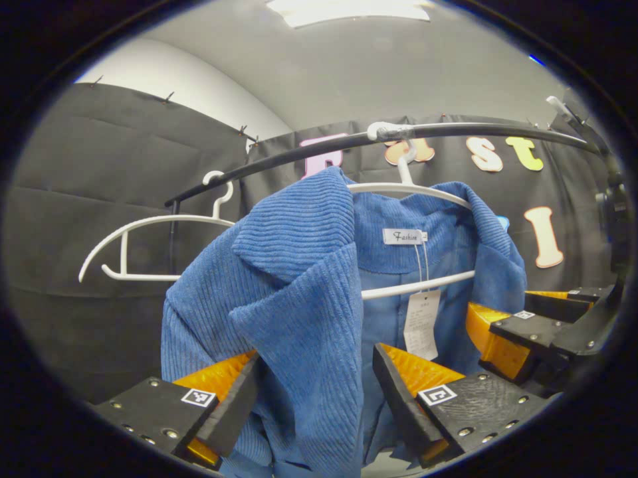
Operator: how far the spot at pixel (218,348) from the rail @ (291,155)
(Unit: m)
Robot: about 0.266 m
Operator: At which pixel can you see the blue corduroy jacket, and how far away, in m?
Robot: (318,292), 0.107 m
